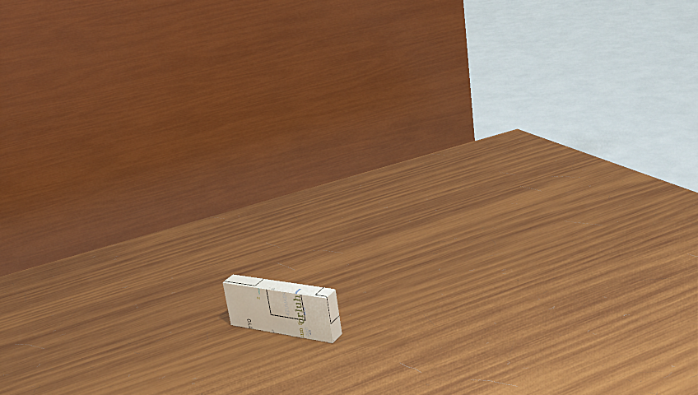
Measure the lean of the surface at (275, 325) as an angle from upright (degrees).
0°

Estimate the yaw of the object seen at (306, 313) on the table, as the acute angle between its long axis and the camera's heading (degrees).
58°

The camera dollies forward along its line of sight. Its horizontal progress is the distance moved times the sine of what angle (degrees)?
69°

